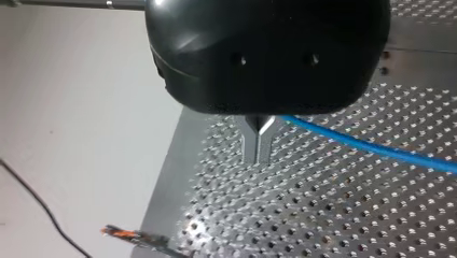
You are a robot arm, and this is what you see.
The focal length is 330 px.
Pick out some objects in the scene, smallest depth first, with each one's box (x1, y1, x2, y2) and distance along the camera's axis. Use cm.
1. orange and black tool: [100, 225, 193, 258], 41.9 cm
2. thin black cable: [0, 158, 92, 258], 50.7 cm

